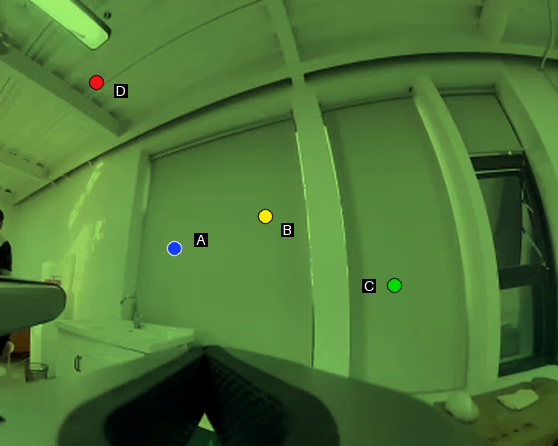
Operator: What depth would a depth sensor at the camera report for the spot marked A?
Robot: 1.85m
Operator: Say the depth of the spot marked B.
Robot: 1.76m
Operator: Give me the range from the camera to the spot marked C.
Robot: 1.46m
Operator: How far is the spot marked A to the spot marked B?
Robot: 0.85m
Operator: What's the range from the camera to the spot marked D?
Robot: 1.51m
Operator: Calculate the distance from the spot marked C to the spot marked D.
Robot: 2.90m
